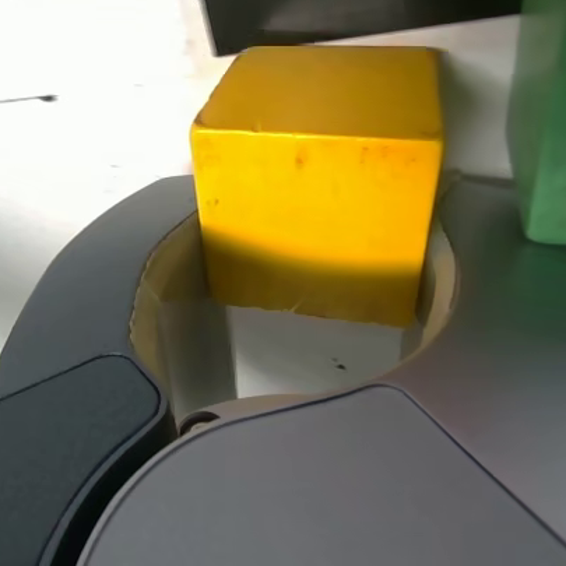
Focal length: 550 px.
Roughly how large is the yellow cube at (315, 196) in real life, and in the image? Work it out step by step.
Physical size ≈ 5.7 cm
Endpoints: (313, 314), (319, 46)
Apparent size = sqrt((319 - 313)^2 + (314 - 46)^2) = 268 px
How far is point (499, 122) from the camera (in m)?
0.119
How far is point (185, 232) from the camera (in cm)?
10.2
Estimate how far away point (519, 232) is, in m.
0.091
